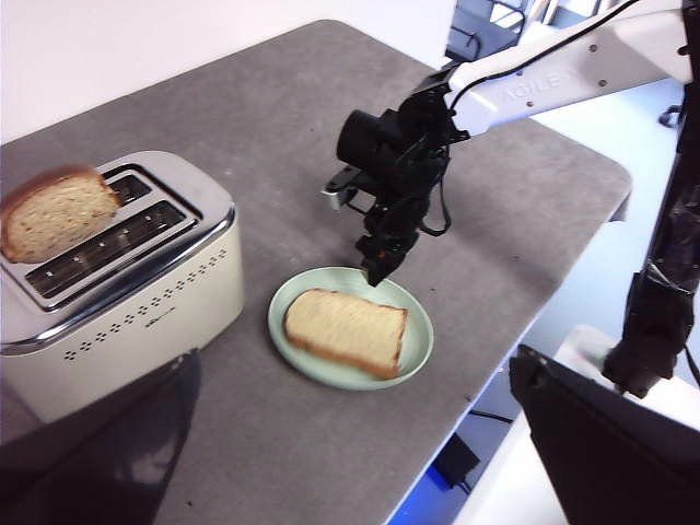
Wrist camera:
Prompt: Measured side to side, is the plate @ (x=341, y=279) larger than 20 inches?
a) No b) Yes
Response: a)

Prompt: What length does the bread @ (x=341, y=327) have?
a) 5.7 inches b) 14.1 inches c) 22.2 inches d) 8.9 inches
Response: a)

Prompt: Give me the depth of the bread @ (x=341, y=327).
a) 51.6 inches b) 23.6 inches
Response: b)

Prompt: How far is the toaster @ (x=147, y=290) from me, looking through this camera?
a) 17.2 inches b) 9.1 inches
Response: a)

